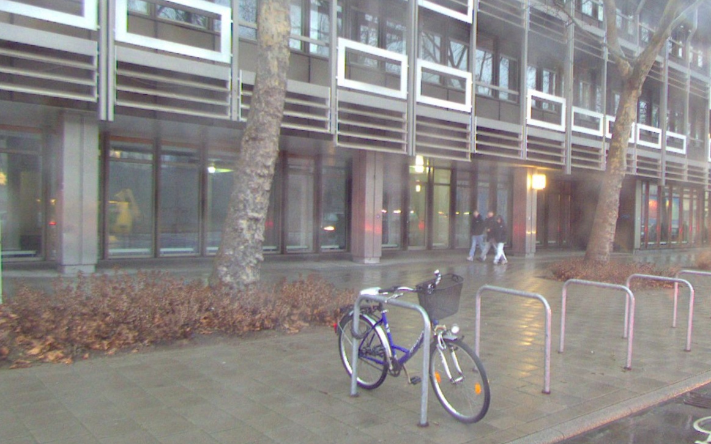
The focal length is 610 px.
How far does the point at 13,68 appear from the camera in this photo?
10.5 m

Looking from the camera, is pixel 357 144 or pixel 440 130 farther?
pixel 440 130

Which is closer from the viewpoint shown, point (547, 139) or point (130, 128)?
point (130, 128)

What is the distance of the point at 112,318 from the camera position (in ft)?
22.4

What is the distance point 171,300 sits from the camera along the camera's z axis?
7.77m

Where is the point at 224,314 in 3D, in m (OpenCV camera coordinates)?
(-1.51, 1.04, 7.26)

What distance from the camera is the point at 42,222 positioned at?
14.7 metres

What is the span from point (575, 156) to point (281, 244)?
38.6 feet

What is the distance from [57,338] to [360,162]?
11.6m

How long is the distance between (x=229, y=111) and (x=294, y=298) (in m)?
6.16

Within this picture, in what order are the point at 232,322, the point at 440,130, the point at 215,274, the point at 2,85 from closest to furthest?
1. the point at 232,322
2. the point at 215,274
3. the point at 2,85
4. the point at 440,130

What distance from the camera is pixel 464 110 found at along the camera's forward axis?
18718mm

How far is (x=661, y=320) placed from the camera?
29.6ft

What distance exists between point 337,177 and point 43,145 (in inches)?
433

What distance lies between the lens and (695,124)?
98.2ft

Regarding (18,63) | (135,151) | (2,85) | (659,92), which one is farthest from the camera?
(659,92)

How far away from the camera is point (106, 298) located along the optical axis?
658cm

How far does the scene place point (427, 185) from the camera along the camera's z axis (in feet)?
73.2

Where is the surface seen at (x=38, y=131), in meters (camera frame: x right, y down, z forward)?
(-7.19, -1.99, 14.68)

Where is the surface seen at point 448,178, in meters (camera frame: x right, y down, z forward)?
(3.64, -1.64, 23.26)

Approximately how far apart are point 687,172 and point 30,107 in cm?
2556

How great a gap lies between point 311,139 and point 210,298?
879 cm

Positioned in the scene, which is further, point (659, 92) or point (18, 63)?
point (659, 92)
